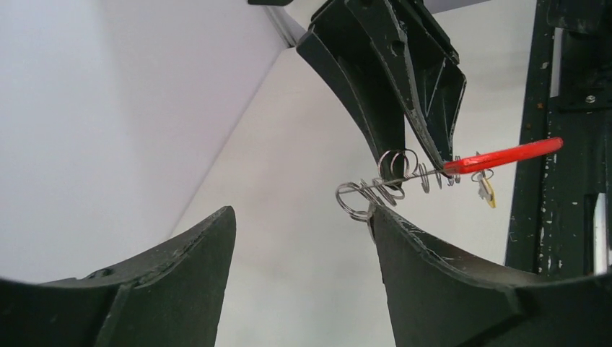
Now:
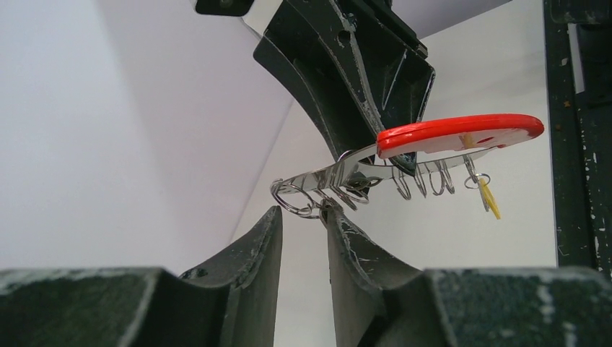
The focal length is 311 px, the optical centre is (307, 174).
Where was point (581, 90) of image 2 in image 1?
[555, 94]
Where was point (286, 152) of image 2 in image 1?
[262, 112]
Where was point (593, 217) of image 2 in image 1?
[544, 210]
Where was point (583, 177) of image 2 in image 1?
[541, 174]
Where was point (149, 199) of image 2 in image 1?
[112, 140]
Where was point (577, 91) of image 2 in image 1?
[551, 95]
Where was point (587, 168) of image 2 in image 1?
[547, 167]
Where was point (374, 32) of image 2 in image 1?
moved
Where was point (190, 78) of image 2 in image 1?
[170, 15]
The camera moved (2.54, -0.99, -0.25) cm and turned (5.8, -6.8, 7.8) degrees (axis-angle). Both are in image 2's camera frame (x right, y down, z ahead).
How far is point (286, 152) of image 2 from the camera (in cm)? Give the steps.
In image 1: (262, 112)
Lens distortion: small
Corrected for the turn = (262, 112) rotated by (-5.8, 6.8, -7.8) degrees = (294, 149)
Parallax in x = 294 - 286 = 8 px, too small to triangulate
Depth by eye ≈ 91.9 cm
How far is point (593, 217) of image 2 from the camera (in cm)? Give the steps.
In image 1: (544, 210)
Lens distortion: small
Corrected for the turn = (544, 210) rotated by (-5.8, 6.8, -7.8) degrees = (618, 209)
Parallax in x = 618 - 593 = 25 px
Pixels from centre = 618 - 307 = 311 px
Depth = (focal length × move right - pixels from centre × move ahead) / parallax = (311 × 2.54 - 311 × (-0.25)) / 25 = (789.94 - (-77.75)) / 25 = 867.69 / 25 = 34.7 cm
